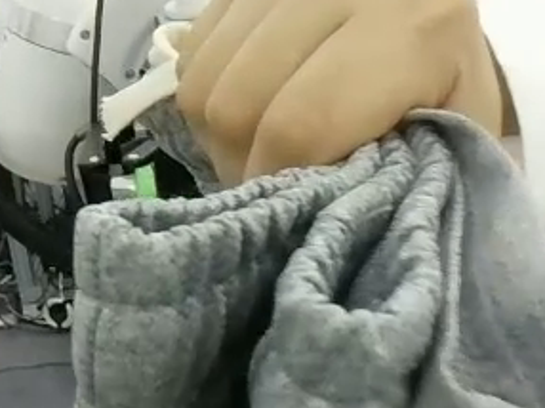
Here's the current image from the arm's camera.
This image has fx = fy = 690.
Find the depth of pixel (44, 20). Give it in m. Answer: Pixel (44, 20) sits about 0.427m away.
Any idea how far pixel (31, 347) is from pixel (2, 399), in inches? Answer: About 11.7in, straight-line.
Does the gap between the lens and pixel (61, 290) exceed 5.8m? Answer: no
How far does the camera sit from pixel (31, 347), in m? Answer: Its depth is about 2.395m.
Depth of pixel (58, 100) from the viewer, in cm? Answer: It's about 43.8cm away.
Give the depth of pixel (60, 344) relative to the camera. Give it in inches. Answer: That's 95.4in.
